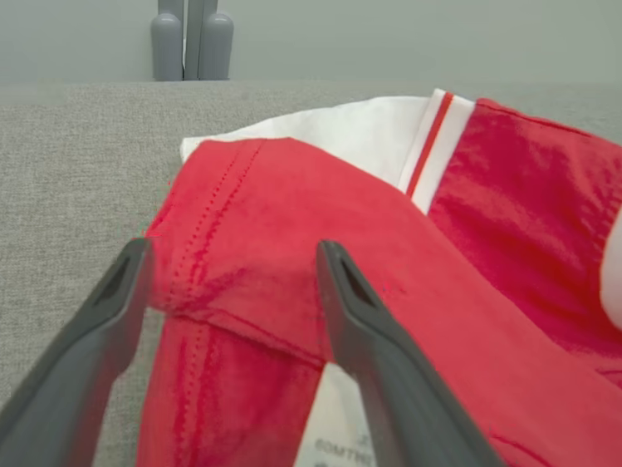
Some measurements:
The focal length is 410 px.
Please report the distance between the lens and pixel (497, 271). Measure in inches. 7.7in
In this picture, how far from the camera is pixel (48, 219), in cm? 16.1cm
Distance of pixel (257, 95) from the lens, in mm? 258mm
